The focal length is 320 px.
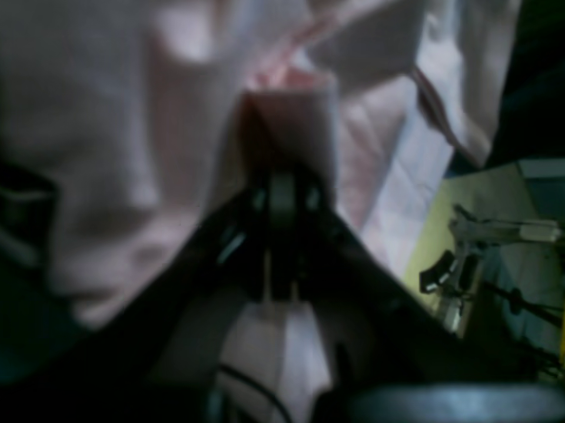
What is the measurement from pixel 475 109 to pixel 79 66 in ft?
0.844

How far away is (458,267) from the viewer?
74.80 inches

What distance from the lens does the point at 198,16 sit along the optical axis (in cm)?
10.9

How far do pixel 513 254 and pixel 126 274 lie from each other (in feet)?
10.125

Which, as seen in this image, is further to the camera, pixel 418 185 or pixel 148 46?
pixel 418 185

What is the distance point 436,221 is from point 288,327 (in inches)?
74.33

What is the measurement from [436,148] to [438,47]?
0.064m

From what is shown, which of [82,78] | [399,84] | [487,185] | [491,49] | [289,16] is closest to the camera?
[82,78]

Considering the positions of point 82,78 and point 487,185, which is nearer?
point 82,78

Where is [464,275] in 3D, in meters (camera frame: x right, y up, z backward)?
(1.087, -0.384, -1.911)

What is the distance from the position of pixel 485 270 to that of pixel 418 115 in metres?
2.445

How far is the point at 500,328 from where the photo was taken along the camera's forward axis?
2359 millimetres

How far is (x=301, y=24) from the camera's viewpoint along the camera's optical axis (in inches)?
5.01

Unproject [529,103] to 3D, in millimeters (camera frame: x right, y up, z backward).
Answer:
(505, 221, -653)

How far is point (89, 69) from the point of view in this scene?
0.305 feet

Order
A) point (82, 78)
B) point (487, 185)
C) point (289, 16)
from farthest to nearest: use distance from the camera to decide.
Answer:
point (487, 185) > point (289, 16) > point (82, 78)

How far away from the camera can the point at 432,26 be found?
0.654 ft

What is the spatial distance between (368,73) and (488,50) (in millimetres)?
165

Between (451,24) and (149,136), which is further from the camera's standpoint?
(451,24)

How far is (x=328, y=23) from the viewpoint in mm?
132

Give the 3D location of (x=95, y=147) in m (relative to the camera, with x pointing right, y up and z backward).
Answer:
(-0.057, 0.019, -0.097)

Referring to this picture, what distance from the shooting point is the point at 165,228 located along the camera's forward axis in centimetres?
10.8

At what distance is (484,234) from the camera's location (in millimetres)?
1854
